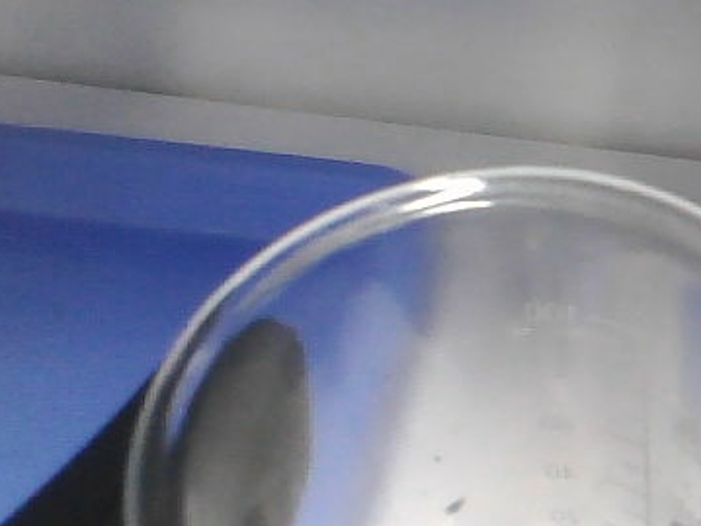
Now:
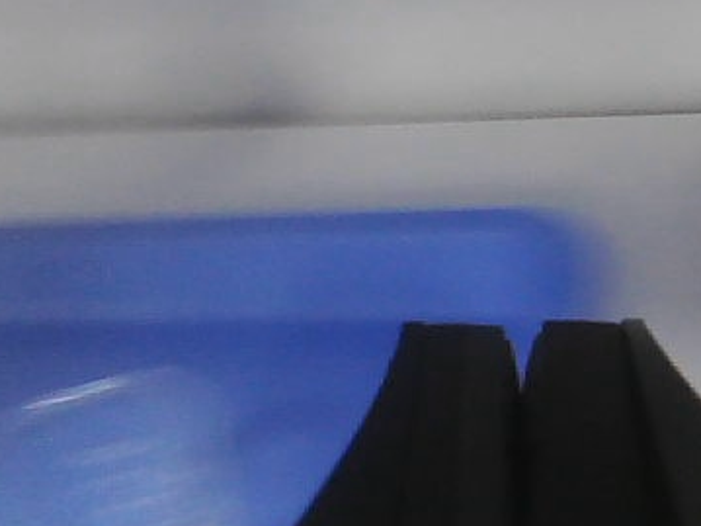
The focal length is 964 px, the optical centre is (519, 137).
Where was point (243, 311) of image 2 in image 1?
[108, 216]
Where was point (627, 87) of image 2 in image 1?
[466, 102]
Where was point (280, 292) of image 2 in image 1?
[144, 204]
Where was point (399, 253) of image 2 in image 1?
[258, 182]
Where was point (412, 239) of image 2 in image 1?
[272, 171]
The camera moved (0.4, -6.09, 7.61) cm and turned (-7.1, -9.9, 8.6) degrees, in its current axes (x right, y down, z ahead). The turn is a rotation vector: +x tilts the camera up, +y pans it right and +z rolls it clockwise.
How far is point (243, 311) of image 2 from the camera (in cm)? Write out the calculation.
In image 1: (108, 216)
Lens distortion: small
Without the rotation = (108, 216) rotated by (7.1, 9.9, -8.6) degrees = (301, 140)
Disparity in y = 140 - 311 = -171 px
Pixels from centre = 140 - 137 = 3 px
Depth = (focal length * move down - pixels from centre * move ahead) / disparity = (964 * (-6.09) - 3 * 7.61) / (-171) = (-5870.76 - 22.83) / (-171) = -5893.59 / (-171) = 34.5 cm
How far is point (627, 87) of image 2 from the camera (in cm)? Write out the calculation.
In image 1: (466, 102)
Lens distortion: small
Without the rotation = (466, 102) rotated by (7.1, 9.9, -8.6) degrees = (619, -23)
Disparity in y = -23 - 87 = -110 px
Pixels from centre = -23 - 137 = -160 px
Depth = (focal length * move down - pixels from centre * move ahead) / disparity = (964 * (-6.09) - (-160) * 7.61) / (-110) = (-5870.76 - (-1217.6)) / (-110) = -4653.16 / (-110) = 42.3 cm
